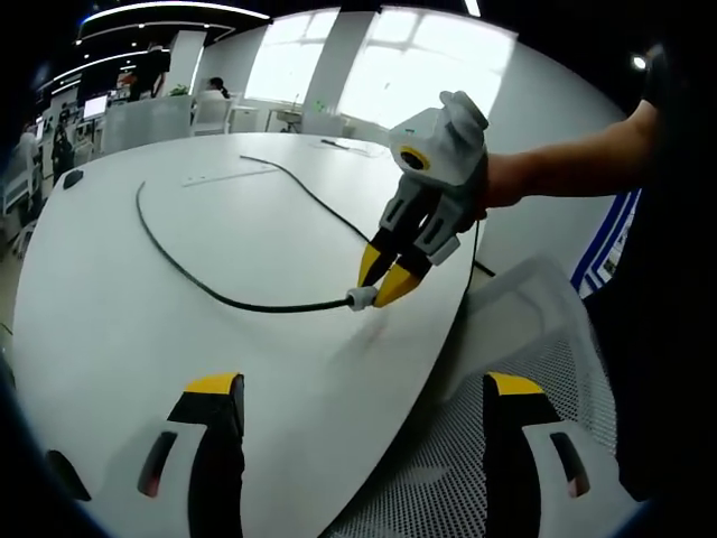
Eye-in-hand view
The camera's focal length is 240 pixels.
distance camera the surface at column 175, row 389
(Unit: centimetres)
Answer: About 13.9 cm from the camera.
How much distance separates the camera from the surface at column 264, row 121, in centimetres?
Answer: 281.4 cm or so.
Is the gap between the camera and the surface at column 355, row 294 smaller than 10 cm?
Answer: no
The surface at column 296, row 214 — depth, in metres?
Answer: The surface at column 296, row 214 sits about 0.440 m away.
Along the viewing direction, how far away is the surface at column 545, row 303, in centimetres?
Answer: I'd say 24.8 cm.
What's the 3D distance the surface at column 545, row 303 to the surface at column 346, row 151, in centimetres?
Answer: Around 120.0 cm, point to point.
